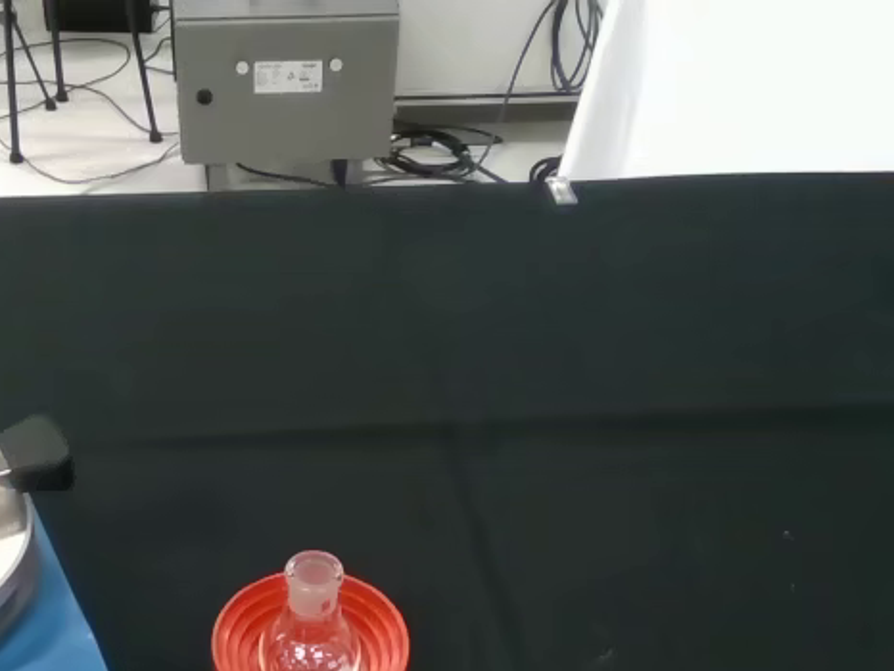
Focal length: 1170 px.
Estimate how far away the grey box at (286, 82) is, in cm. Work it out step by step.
Actual size ≈ 42.6 cm
Edge pixels: (179, 82), (394, 82)
Size in the image = 394 - 179 = 215 px
Depth = focal length · actual size / size in the image = 1170 · 42.6 / 215 = 231.8 cm
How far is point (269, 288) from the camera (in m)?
0.891
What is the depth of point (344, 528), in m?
0.690
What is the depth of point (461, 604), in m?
0.645
